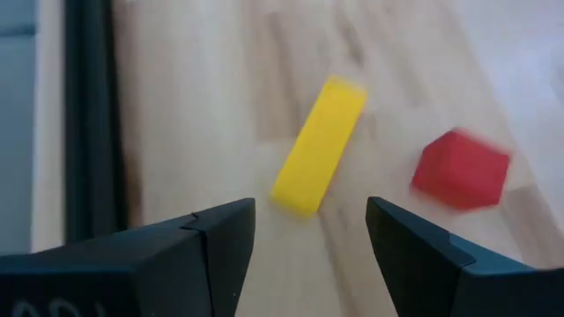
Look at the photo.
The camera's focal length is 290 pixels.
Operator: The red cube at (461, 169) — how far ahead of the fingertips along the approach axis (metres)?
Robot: 0.028 metres
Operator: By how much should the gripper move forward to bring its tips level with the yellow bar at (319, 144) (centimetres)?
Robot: 4.1 centimetres
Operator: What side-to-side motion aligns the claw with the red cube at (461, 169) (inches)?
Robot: Right 2.9 inches
